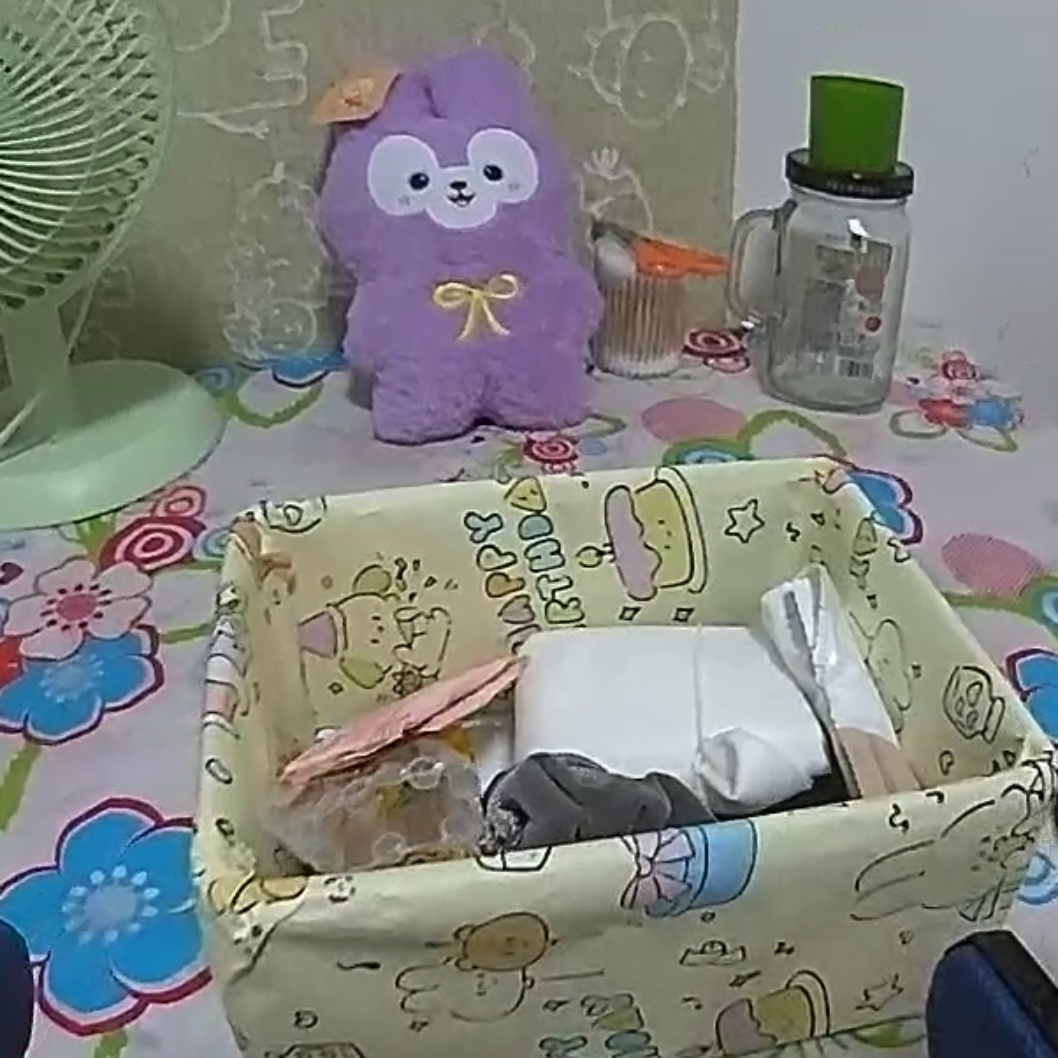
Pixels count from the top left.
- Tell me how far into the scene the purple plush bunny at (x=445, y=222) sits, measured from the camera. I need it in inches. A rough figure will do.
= 21
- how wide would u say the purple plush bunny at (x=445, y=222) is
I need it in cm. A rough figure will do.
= 12
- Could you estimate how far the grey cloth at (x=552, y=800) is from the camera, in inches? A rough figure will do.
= 10
